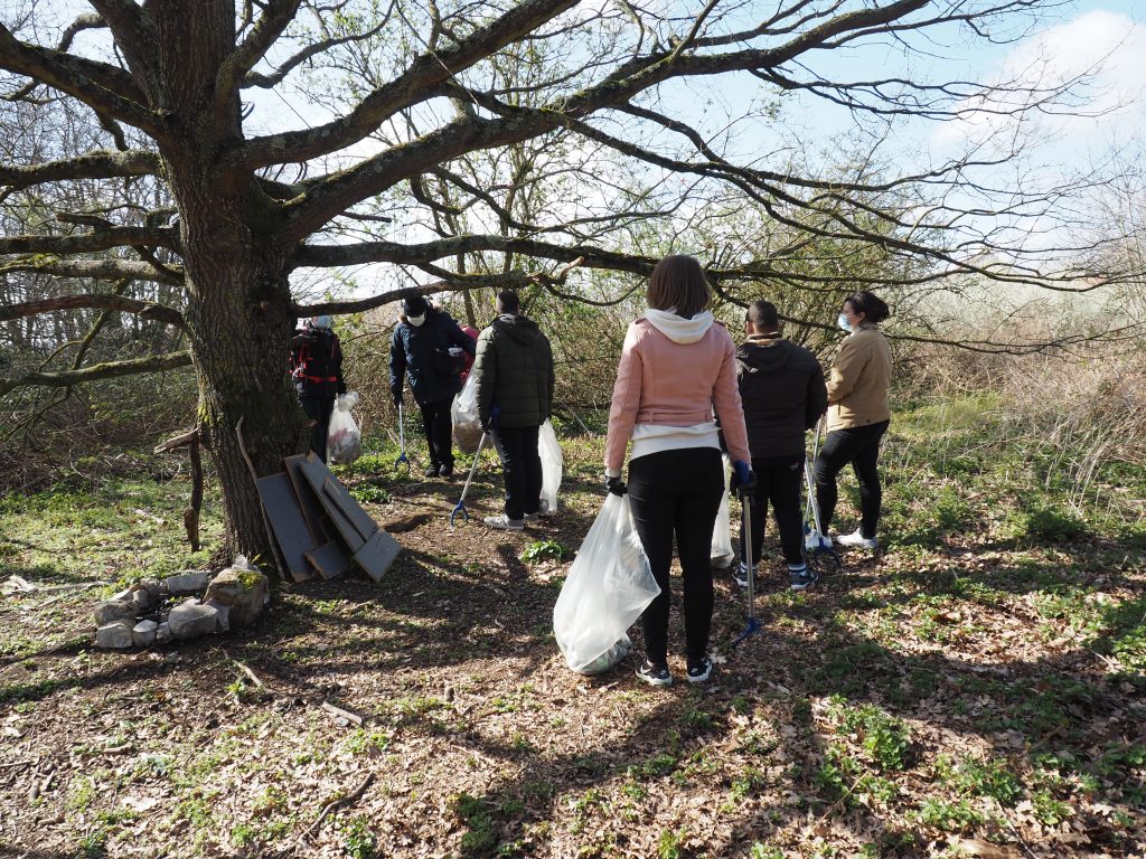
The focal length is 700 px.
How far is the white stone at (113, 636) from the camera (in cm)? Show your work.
Endpoints: (95, 635), (133, 635)
Real size ~ 21.8 cm
Apparent size = 133 - 95 = 38 px
Depth = focal length * real size / apparent size = 700 * 21.8 / 38 = 401.6 cm
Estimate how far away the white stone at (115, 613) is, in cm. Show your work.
Endpoints: (93, 616), (137, 607)
Real size ~ 26.7 cm
Apparent size = sqrt((137 - 93)**2 + (616 - 607)**2) = 45 px
Depth = focal length * real size / apparent size = 700 * 26.7 / 45 = 415.3 cm
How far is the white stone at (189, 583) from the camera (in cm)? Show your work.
Endpoints: (162, 582), (210, 579)
Real size ~ 31.5 cm
Apparent size = sqrt((210 - 162)**2 + (582 - 579)**2) = 48 px
Depth = focal length * real size / apparent size = 700 * 31.5 / 48 = 459.4 cm
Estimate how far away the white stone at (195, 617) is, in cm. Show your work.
Endpoints: (166, 620), (219, 620)
Real size ~ 30.6 cm
Apparent size = 219 - 166 = 53 px
Depth = focal length * real size / apparent size = 700 * 30.6 / 53 = 404.2 cm
